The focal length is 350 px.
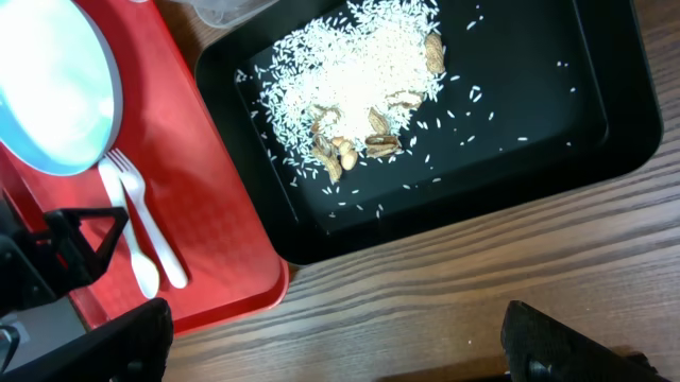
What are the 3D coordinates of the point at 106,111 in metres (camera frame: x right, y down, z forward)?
(-0.227, -0.077, 0.337)

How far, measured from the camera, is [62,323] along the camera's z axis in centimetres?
43.1

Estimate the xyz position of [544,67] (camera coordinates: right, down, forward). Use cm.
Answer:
(14.1, -8.3, 23.1)

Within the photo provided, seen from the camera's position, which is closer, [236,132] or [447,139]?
[447,139]

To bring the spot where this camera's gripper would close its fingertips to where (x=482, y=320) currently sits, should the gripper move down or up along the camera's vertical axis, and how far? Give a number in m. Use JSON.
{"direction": "down", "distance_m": 0.079}

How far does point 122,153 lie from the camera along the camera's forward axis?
0.350 meters

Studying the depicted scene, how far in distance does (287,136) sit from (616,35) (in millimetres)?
231

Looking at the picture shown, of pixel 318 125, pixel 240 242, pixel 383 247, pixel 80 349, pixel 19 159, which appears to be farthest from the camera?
pixel 19 159

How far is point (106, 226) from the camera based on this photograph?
386 mm

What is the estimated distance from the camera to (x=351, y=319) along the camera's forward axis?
1.098 feet

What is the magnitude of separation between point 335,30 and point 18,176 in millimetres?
412

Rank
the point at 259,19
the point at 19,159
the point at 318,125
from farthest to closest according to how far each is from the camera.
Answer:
the point at 19,159 > the point at 318,125 > the point at 259,19

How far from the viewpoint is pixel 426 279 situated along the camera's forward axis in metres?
0.301

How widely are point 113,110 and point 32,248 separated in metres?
0.131

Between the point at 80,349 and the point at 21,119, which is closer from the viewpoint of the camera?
the point at 80,349

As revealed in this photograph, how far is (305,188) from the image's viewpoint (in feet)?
1.000

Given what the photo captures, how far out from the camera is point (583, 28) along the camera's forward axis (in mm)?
218

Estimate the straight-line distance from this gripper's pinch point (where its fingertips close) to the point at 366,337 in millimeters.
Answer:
266

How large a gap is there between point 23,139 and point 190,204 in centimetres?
20.7

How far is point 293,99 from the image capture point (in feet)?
0.933

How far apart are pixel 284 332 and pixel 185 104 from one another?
24.8cm

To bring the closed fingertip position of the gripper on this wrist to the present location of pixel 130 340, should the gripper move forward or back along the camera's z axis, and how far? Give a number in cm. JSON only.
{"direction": "back", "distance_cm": 1.9}

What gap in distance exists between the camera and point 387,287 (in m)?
0.314

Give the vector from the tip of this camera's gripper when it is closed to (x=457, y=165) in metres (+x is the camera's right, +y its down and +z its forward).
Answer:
(0.093, -0.054, 0.170)

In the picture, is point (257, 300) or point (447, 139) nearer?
point (447, 139)

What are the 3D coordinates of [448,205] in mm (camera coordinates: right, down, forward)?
(87, 12, 268)

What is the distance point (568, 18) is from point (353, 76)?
0.146 metres
